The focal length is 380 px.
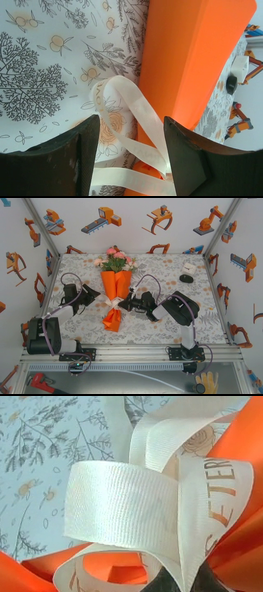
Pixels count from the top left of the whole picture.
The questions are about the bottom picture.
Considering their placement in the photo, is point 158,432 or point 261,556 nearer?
point 261,556

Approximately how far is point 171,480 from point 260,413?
71mm

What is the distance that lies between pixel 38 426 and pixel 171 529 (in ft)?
1.140

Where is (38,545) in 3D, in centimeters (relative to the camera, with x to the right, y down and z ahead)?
(-7.3, 4.1, 31.5)

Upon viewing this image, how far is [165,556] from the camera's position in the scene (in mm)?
107

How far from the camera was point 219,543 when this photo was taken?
0.524 feet

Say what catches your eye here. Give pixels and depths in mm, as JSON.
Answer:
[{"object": "ribbon", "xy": [122, 506], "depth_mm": 109}]

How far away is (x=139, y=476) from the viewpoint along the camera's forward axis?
111mm

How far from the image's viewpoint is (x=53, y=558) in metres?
0.204

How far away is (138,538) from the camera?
0.351 ft

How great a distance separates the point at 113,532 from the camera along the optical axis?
108 mm

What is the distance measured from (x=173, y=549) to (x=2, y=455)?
36.5 centimetres

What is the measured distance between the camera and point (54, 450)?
0.384 m

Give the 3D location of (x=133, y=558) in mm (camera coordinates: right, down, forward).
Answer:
(1, 30, 173)

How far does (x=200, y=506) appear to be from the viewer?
0.117 meters

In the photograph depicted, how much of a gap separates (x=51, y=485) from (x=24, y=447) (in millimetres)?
90

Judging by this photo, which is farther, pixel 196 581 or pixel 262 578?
pixel 262 578

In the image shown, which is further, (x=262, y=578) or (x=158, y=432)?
(x=158, y=432)
